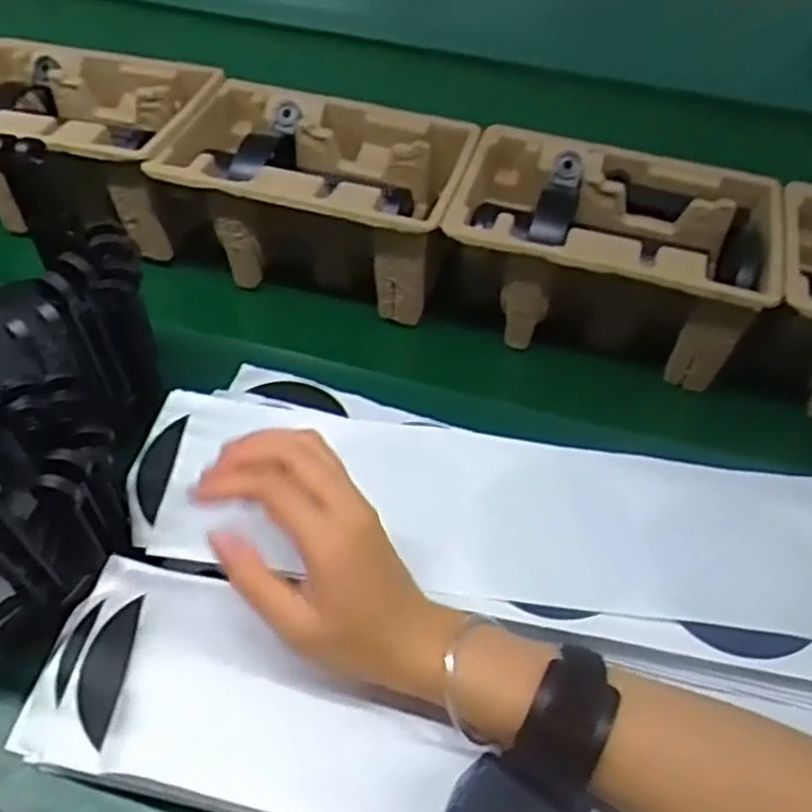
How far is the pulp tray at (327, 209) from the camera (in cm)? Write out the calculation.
Edges: (141, 166), (438, 233)
Physical span ≈ 24.6 cm
Apparent span = √((438 − 141)² + (233 − 166)²) = 304 px
Focal length ≈ 770 px
Depth = focal length × physical span ÷ apparent span = 770 × 24.6 ÷ 304 = 62.3 cm
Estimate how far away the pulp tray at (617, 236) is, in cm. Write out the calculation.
Edges: (440, 225), (783, 294)
Physical span ≈ 26.6 cm
Apparent span = √((783 − 440)² + (294 − 225)²) = 350 px
Depth = focal length × physical span ÷ apparent span = 770 × 26.6 ÷ 350 = 58.5 cm
